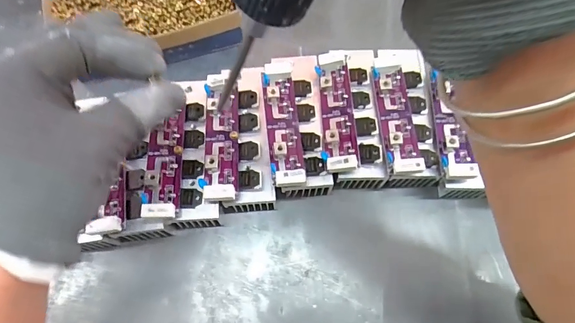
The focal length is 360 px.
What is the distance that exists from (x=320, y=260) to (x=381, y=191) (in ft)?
0.270

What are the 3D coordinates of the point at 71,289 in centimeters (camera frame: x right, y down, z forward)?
(-17.2, 10.2, 28.6)

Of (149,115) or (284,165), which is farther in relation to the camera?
(284,165)

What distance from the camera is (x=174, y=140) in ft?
0.944

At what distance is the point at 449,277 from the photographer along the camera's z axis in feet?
0.957

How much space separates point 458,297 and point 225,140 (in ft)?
0.735

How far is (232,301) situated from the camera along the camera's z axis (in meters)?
0.288

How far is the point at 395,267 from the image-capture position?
0.298m

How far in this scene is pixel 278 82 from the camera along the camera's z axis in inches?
12.09

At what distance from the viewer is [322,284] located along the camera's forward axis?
11.43 inches

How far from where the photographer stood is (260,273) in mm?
293

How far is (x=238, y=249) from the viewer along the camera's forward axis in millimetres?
301

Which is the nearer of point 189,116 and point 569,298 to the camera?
point 569,298

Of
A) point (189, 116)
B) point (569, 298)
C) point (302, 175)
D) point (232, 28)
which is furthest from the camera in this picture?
point (232, 28)

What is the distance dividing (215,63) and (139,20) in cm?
7.9

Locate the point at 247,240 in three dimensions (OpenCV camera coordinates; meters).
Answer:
(-0.033, 0.067, 0.303)

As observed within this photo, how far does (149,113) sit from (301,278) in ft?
0.585

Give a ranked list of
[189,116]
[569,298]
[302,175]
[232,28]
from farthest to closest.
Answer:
[232,28] → [189,116] → [302,175] → [569,298]

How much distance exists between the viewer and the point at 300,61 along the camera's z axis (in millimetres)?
325

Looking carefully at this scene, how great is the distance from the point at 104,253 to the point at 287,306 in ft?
0.513

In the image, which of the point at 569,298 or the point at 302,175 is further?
the point at 302,175

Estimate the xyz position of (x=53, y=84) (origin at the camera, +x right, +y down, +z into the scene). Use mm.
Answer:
(-108, -36, 166)

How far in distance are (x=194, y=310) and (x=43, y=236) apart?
15.2 centimetres
